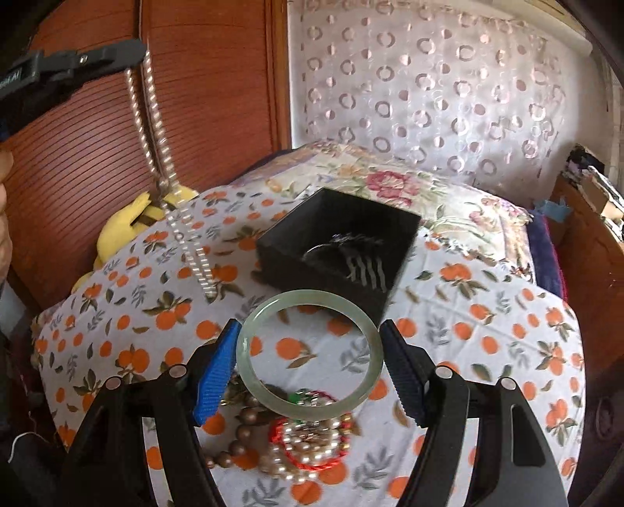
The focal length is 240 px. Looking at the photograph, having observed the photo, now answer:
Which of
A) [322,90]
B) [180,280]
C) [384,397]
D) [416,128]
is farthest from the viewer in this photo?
[322,90]

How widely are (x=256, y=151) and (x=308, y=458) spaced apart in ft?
4.26

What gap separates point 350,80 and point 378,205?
6.483 feet

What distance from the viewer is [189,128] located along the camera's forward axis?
0.76 meters

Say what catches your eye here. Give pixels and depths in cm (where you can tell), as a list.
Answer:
- orange-print cloth (488, 351): 17.4 cm
- necklace (156, 129)
- black box (339, 250): 26.4 cm
- wooden wardrobe (98, 137)
- pale green jade bangle (310, 355)

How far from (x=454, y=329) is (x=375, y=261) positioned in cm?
11.2

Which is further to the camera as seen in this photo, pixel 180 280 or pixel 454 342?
pixel 180 280

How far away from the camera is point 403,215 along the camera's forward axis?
9.73 inches

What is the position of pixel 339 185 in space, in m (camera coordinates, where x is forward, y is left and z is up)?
(1.009, -0.126, 0.340)

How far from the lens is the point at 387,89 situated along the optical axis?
1.48 m

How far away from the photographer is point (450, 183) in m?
1.06

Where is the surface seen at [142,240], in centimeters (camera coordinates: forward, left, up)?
(31.9, 27.4, 3.6)

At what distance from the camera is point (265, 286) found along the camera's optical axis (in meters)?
0.25

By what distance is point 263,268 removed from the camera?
0.758 feet

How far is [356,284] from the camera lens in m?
0.17

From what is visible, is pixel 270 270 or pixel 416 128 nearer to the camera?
pixel 270 270

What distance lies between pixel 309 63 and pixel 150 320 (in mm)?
2302

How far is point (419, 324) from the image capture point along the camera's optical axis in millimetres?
206
